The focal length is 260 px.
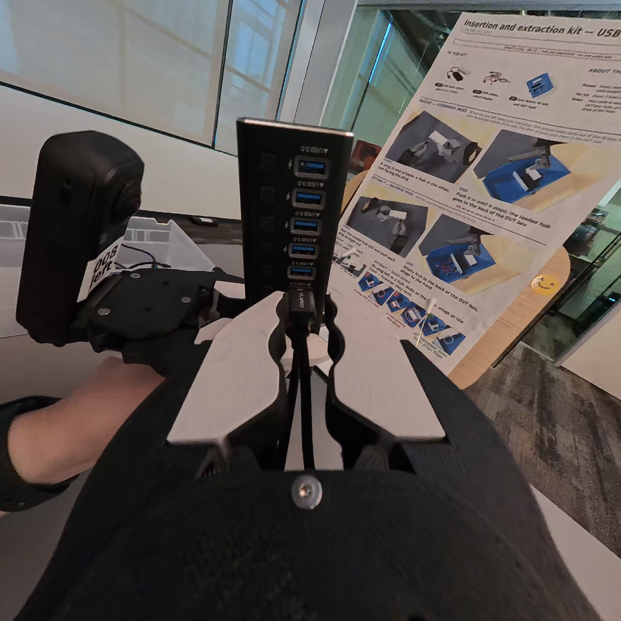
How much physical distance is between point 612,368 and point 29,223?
430.8cm

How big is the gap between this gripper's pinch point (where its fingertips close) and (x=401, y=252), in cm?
30.0

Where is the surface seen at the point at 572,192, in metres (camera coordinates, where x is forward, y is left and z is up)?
(0.293, -0.295, 0.132)

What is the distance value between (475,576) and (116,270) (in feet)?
2.022

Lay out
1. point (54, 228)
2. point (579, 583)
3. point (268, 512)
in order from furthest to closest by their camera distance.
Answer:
point (579, 583)
point (54, 228)
point (268, 512)

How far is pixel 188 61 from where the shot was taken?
2249mm

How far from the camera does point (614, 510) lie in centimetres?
143.3

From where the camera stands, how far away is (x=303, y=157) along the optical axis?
117 millimetres

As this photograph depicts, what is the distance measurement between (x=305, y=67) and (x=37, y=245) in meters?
3.804

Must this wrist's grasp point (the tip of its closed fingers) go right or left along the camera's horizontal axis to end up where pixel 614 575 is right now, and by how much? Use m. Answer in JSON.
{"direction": "right", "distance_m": 0.416}

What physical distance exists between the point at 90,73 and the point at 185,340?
2929 mm

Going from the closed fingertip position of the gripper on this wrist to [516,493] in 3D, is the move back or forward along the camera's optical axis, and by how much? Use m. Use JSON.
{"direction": "back", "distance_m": 0.092}

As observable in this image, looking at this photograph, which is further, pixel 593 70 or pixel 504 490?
pixel 593 70

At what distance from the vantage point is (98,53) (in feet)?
6.185

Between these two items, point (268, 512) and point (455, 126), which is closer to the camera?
point (268, 512)

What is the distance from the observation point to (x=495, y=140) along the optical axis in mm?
340

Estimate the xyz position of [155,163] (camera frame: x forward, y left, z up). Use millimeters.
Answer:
(2434, 1449, 1370)

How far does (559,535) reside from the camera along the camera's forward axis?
14.85 inches

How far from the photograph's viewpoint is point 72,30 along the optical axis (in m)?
1.758

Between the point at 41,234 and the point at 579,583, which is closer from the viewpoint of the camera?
the point at 41,234

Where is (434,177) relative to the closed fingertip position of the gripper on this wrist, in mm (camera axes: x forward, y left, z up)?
(234, -182, 187)

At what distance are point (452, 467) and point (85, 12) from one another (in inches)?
121.07

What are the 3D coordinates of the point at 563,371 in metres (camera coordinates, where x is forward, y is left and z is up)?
(2.930, -2.846, -0.689)

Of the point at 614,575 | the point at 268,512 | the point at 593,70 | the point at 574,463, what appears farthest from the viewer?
the point at 574,463

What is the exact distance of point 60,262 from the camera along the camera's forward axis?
12.4cm

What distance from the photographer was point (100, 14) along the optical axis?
1801mm
